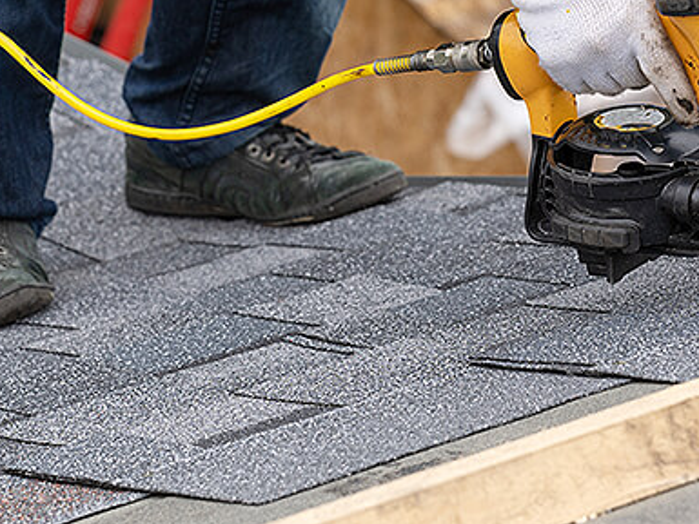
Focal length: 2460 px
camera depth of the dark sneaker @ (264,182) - 2.30 metres
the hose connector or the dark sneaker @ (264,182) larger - The dark sneaker
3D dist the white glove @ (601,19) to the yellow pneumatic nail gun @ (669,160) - 0.12 metres
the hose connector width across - 0.02 metres
